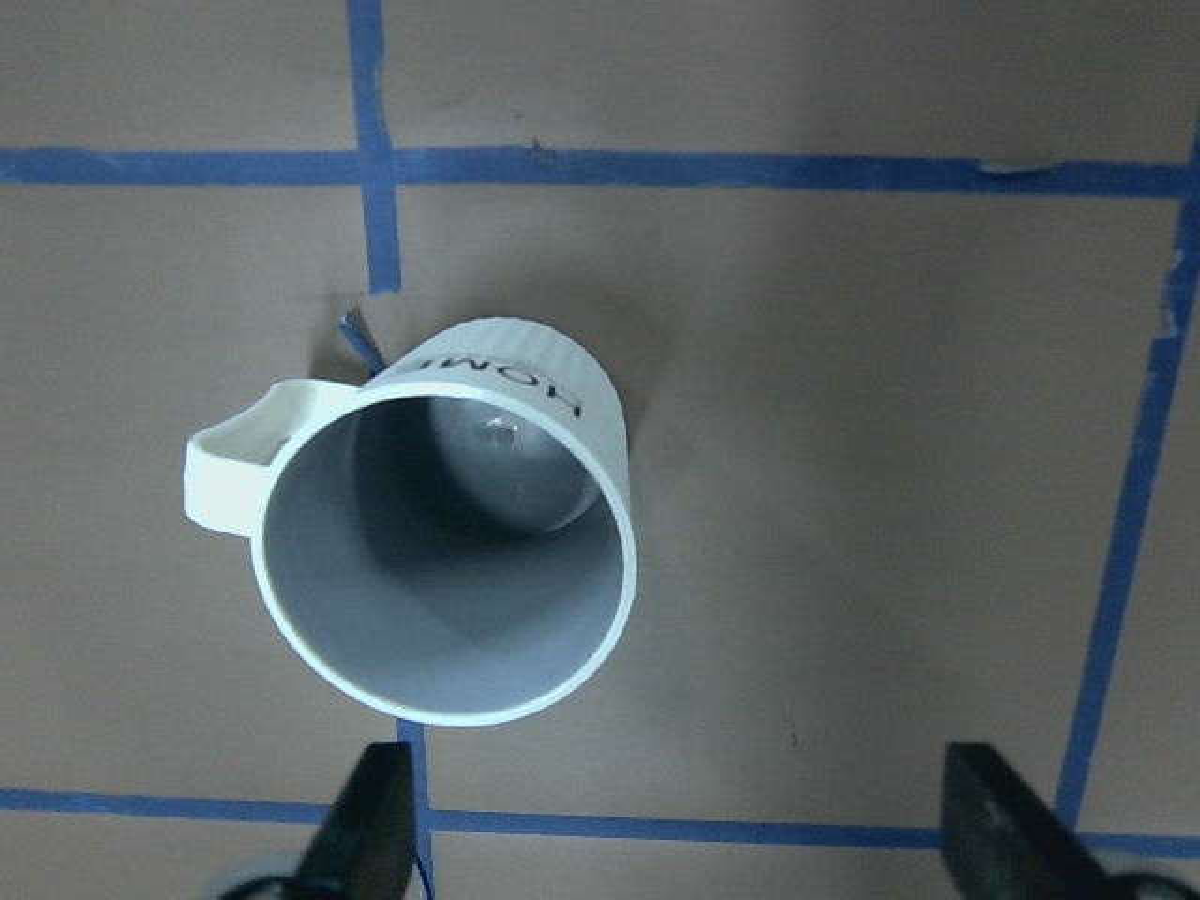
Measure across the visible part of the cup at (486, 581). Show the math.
Actual size ≈ 8.3 cm
Endpoints: (359, 387), (562, 698)
Apparent size = sqrt((562 - 359)^2 + (698 - 387)^2) = 371 px
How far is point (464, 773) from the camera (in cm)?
32.5
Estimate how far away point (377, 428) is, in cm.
26.1
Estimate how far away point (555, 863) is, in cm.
33.7
